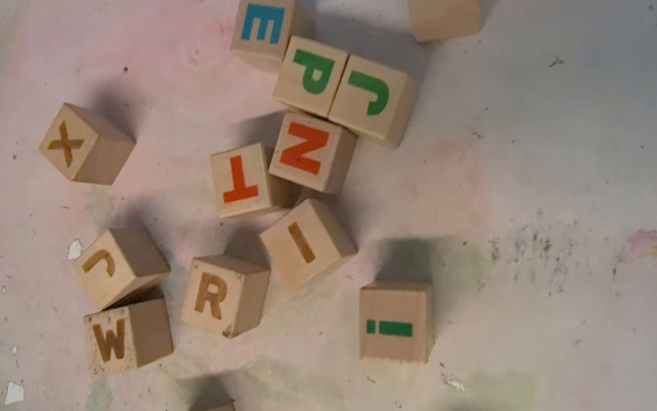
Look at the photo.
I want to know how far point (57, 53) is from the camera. I'd say 0.305 m.
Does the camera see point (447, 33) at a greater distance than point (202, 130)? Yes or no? No.
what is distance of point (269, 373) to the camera About 0.257 m from the camera.
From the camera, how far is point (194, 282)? Somewhere near 0.238 m.
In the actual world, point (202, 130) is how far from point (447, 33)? approx 0.142 m
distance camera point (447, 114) Its depth is about 0.233 m.
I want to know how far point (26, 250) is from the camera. Somewhere near 0.308 m.
